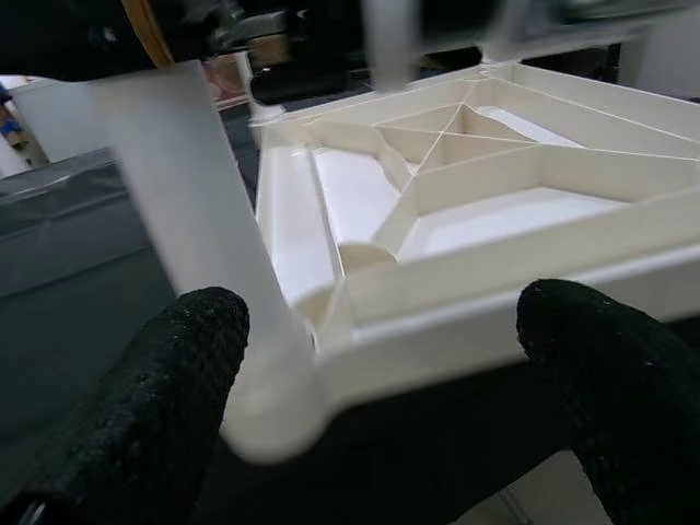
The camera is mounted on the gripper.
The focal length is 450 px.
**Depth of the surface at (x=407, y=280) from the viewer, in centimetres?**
19.1

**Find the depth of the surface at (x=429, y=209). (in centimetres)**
28.5

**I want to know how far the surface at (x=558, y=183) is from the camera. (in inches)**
11.1

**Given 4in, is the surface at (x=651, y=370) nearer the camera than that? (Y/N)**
Y

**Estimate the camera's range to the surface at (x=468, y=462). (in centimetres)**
19.5

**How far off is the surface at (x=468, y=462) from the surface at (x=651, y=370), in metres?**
0.149

